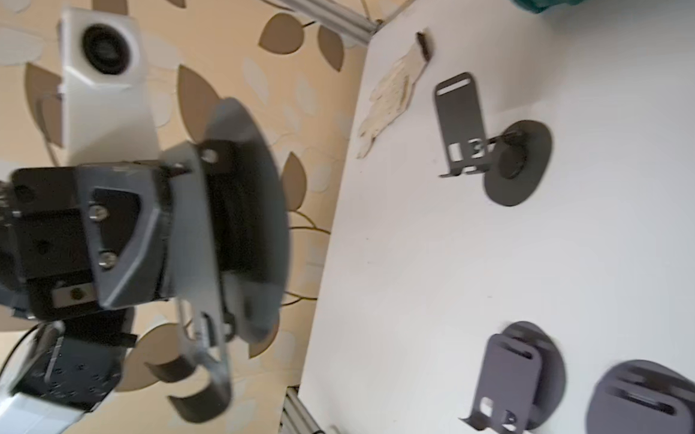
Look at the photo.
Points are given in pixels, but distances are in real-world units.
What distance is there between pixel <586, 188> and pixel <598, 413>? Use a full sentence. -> The distance from pixel <586, 188> to pixel <598, 413> is 167 millimeters.
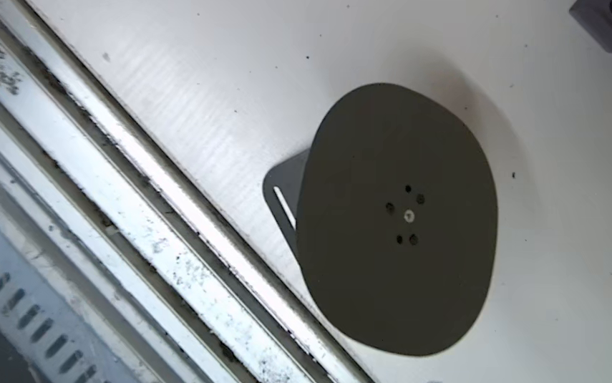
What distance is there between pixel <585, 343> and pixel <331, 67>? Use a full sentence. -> The distance from pixel <585, 343> to pixel <331, 67> is 174 millimeters.
